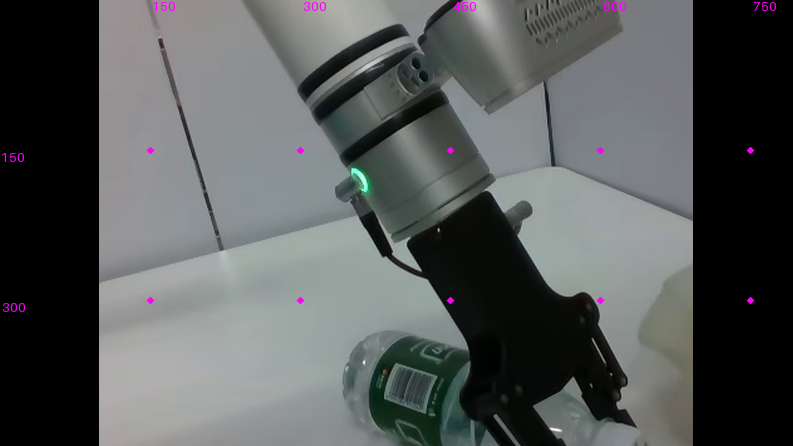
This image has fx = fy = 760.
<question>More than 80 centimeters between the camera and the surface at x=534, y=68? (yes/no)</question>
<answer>No</answer>
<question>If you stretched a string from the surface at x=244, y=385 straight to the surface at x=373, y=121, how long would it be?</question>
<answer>~28.9 centimeters</answer>
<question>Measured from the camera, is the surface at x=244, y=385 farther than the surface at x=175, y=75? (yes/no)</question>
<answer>No</answer>
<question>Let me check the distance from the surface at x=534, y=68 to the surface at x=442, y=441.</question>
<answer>~20.2 centimeters</answer>
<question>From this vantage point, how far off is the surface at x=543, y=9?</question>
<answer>~31.1 centimeters</answer>
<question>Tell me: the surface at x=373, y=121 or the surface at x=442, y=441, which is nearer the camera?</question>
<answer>The surface at x=373, y=121</answer>
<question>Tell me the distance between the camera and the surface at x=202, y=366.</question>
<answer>~58.8 centimeters</answer>
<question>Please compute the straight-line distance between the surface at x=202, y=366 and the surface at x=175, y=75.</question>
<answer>~32.9 centimeters</answer>
